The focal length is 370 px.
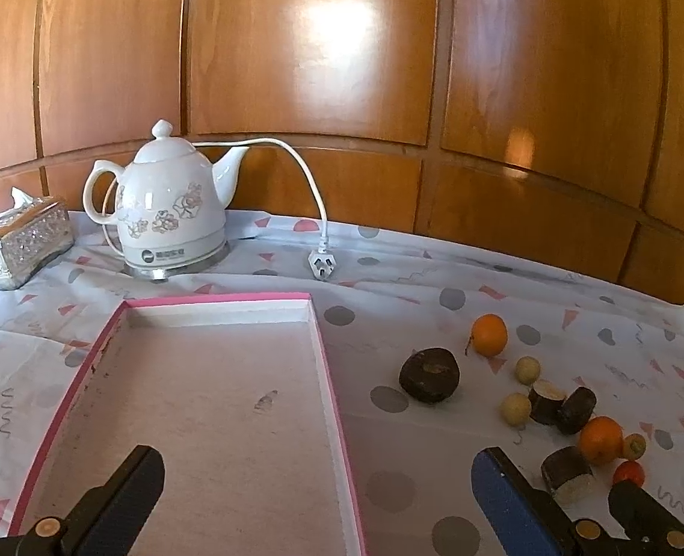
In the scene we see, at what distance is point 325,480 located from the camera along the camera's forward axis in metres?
0.196

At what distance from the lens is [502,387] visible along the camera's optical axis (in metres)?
0.302

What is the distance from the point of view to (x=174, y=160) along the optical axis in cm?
40.6

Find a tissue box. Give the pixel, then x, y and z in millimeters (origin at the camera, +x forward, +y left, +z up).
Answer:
[20,242], at (401, 480, 80)

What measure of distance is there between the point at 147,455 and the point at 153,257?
0.390 metres

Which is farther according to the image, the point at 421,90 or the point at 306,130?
the point at 306,130

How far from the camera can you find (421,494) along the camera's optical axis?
0.637 feet

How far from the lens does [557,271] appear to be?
52.5 centimetres

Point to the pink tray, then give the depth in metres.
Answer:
(340, 461), 0.185 metres

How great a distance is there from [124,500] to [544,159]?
0.599 metres

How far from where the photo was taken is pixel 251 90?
1.639ft

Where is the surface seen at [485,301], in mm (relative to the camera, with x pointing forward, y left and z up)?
(408, -167, -23)

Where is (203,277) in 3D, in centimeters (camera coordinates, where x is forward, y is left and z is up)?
(40.8, 15.9, 0.3)

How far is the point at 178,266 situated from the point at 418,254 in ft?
1.109

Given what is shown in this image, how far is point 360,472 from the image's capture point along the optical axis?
0.207 meters

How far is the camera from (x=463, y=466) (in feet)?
0.711

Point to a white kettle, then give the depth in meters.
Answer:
(170, 209), 0.401 meters

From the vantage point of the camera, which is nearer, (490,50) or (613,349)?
(613,349)

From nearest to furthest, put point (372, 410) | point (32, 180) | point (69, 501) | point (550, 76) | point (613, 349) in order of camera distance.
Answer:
point (69, 501), point (372, 410), point (613, 349), point (550, 76), point (32, 180)

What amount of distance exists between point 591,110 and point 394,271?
412mm
